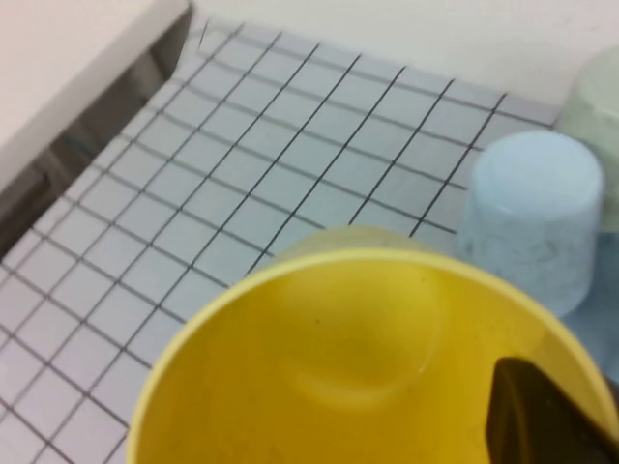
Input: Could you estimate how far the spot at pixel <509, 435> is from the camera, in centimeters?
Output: I'd estimate 10.0 centimeters.
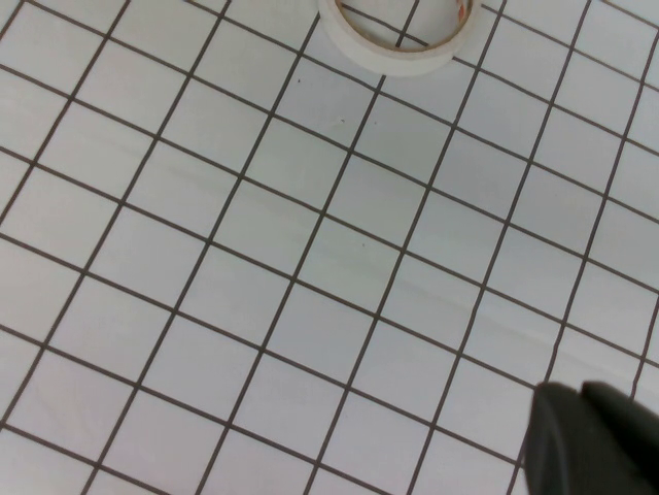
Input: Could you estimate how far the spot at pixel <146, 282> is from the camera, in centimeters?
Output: I'd estimate 31.8 centimeters.
